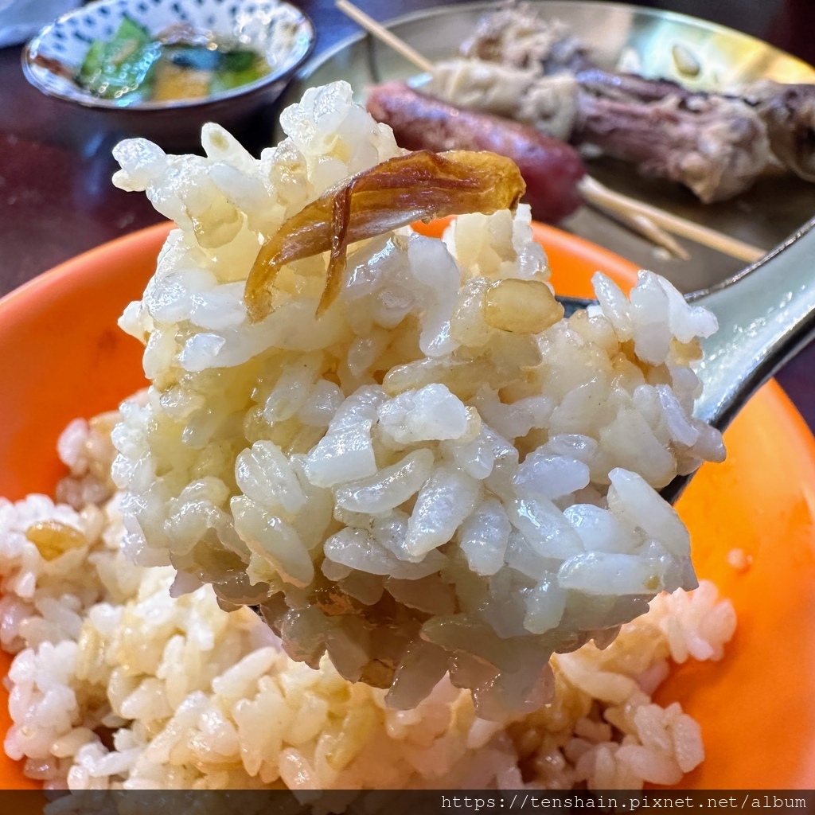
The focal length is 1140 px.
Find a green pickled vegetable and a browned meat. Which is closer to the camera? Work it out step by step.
Green pickled vegetable: pixel (165, 67), depth ≈ 42.2 cm
Browned meat: pixel (484, 134), depth ≈ 37.5 cm
Depths: 37.5 < 42.2
Closer to the camera: browned meat
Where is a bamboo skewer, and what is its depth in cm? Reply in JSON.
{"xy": [669, 221], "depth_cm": 33.6}
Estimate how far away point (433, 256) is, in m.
0.207
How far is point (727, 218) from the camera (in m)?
0.383
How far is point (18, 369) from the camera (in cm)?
27.9
